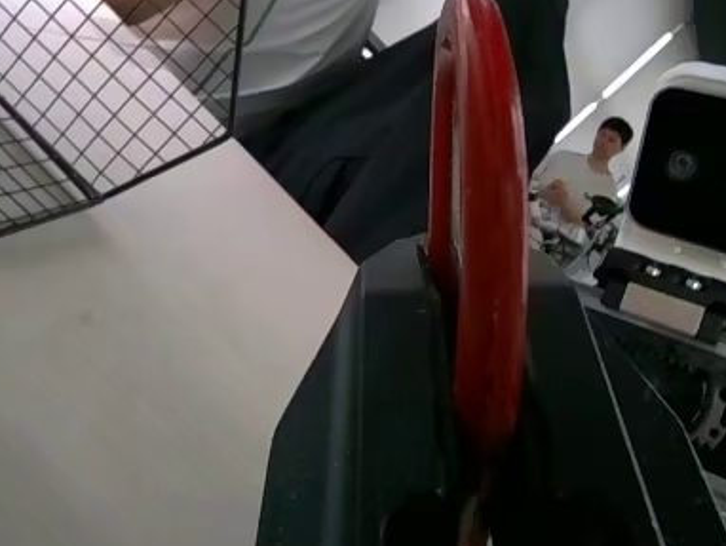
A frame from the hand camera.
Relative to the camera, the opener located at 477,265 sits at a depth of 62 millimetres.
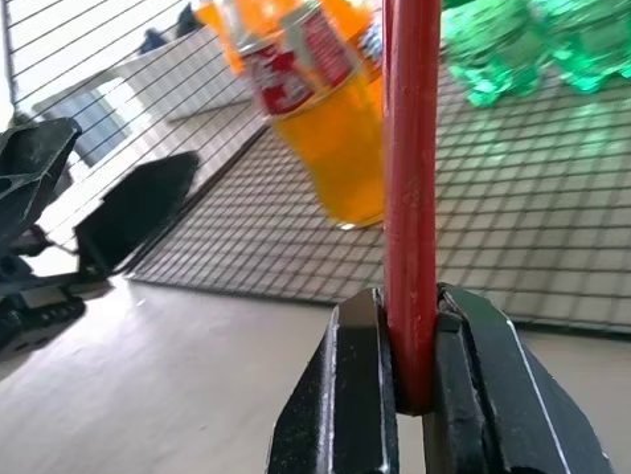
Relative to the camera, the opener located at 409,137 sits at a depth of 75 millimetres.
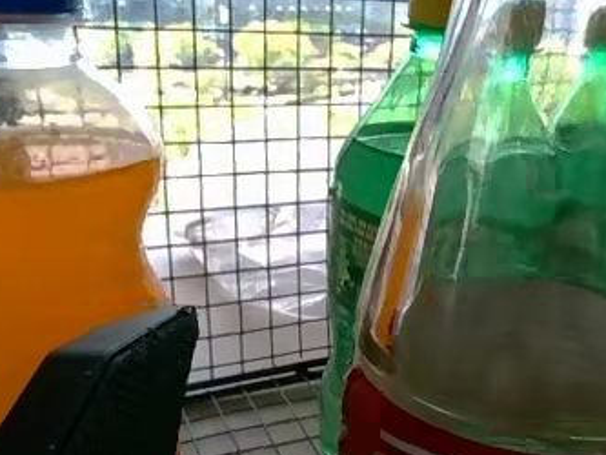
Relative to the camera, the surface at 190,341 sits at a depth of 98 millimetres.
